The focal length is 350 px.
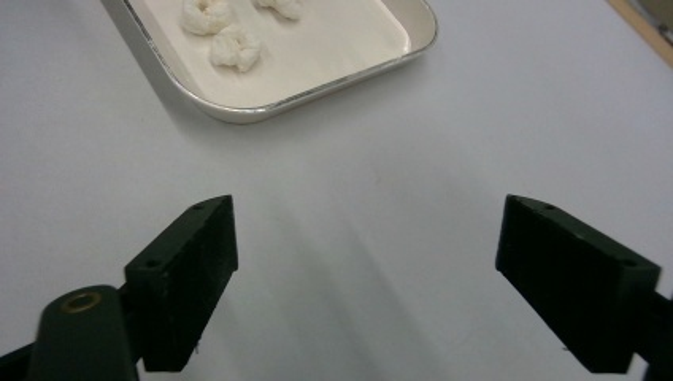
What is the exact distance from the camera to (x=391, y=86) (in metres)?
0.19

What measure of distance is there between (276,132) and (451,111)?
102mm

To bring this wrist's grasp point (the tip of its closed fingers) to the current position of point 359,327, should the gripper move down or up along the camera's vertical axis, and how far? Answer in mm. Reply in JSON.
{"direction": "down", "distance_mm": 47}

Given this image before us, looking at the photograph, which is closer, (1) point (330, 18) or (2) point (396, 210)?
(2) point (396, 210)

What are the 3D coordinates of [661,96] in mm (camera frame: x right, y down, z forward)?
(259, -75, 273)

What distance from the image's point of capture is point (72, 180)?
0.12 meters

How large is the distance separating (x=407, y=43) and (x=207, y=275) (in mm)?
181

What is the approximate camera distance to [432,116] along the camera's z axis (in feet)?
0.63

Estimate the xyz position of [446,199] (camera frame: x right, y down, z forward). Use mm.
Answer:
(55, 5, 170)

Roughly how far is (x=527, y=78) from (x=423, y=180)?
4.95 inches

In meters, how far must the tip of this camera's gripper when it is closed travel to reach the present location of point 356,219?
0.04

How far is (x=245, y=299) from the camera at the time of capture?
0.411 feet

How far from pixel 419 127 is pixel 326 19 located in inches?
3.21

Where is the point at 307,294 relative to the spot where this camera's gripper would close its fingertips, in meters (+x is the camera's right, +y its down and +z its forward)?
(-0.020, 0.034, 0.020)

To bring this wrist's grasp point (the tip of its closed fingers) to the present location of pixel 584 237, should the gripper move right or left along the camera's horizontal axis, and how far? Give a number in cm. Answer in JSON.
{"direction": "right", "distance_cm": 4.1}

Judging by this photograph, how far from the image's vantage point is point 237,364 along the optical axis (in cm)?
11.6

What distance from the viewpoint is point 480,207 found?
0.572 feet

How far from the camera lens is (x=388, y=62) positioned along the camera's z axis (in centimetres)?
16.9

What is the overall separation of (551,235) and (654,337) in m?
0.02

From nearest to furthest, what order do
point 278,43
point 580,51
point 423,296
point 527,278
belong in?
point 527,278
point 423,296
point 278,43
point 580,51

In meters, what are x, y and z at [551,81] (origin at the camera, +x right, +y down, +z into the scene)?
(0.150, -0.075, 0.237)

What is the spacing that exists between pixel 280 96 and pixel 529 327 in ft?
0.51

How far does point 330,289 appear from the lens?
13.6 cm

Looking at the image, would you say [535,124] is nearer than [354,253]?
No

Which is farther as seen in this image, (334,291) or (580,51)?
(580,51)

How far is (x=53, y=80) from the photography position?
13.9 cm

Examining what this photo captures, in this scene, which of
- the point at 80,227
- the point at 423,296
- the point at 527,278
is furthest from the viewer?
the point at 423,296
